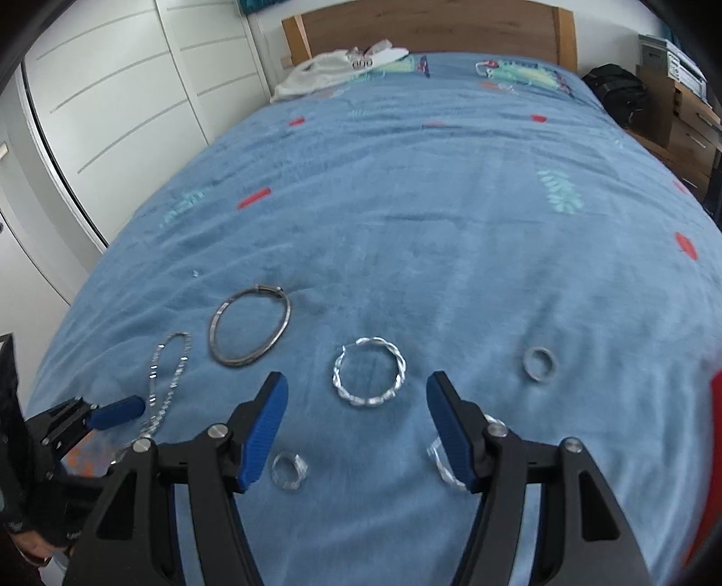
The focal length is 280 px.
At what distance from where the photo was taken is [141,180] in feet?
2.470

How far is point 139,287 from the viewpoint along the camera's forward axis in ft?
0.830

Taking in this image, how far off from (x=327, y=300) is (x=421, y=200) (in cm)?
12.7

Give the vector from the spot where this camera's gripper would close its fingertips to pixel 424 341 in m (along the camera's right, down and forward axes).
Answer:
(0.036, -0.015, 0.019)

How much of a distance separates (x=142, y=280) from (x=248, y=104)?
1516 mm

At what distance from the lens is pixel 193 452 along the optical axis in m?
0.059

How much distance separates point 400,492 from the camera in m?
0.104

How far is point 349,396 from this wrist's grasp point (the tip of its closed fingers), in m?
0.015

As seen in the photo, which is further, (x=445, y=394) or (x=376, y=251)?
(x=376, y=251)

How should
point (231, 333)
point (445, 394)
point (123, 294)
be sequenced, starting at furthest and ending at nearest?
1. point (123, 294)
2. point (231, 333)
3. point (445, 394)

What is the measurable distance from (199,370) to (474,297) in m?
0.189

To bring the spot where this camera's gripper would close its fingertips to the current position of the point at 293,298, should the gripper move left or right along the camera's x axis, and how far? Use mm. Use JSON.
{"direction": "left", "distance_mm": 46}

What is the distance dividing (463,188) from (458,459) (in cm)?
23.6

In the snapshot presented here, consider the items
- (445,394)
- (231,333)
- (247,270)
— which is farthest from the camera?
(247,270)

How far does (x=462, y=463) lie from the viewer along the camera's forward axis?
0.218 feet

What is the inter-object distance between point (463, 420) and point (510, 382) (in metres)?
0.063

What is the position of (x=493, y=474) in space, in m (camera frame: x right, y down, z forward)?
(0.035, 0.044, 0.055)

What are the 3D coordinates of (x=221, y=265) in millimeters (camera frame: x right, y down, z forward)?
(-126, -35, 234)

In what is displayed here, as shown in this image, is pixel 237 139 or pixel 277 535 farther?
pixel 237 139

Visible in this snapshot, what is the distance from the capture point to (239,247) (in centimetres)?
24.4

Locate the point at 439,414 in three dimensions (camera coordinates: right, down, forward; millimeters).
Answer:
(31, 41, 94)

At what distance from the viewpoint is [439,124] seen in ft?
1.187

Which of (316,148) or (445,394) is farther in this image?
(316,148)

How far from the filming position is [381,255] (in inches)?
7.64

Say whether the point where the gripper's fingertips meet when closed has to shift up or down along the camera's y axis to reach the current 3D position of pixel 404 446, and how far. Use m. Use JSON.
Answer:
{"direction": "down", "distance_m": 0.031}

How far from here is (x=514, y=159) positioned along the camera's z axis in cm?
26.3

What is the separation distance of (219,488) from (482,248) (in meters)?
0.198
